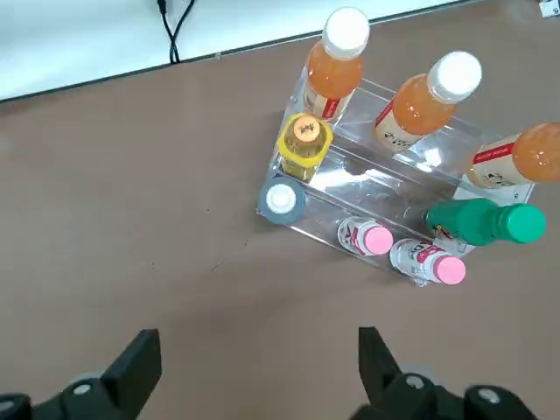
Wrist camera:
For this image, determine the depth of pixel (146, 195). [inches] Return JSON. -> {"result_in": 27}
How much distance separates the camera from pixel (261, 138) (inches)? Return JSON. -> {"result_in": 27}
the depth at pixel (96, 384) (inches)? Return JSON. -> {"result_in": 4}
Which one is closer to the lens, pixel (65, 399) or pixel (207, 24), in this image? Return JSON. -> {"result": "pixel (65, 399)"}
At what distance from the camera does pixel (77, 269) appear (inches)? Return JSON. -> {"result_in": 27}
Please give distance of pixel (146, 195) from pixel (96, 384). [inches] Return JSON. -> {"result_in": 25}
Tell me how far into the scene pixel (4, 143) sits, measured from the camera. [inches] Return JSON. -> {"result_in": 27}
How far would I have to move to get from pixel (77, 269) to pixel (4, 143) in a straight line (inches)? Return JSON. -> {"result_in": 12}
